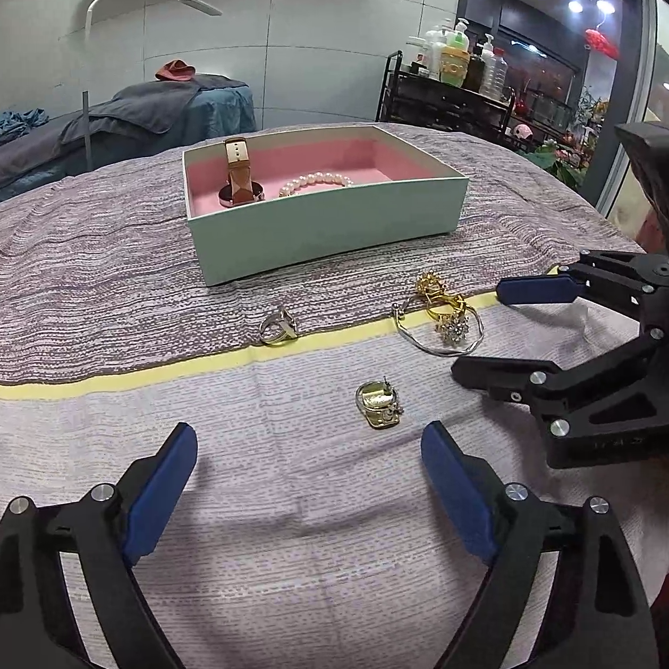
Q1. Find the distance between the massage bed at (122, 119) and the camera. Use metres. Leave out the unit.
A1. 0.595

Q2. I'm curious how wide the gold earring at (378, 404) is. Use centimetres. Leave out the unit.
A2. 1.9

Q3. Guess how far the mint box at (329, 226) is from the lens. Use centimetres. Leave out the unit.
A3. 19.6

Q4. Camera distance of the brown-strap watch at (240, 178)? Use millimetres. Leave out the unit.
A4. 232

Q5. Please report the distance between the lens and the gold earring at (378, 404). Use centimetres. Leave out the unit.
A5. 14.1

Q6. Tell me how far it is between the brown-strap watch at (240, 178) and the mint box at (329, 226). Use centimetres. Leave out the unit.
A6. 9.3

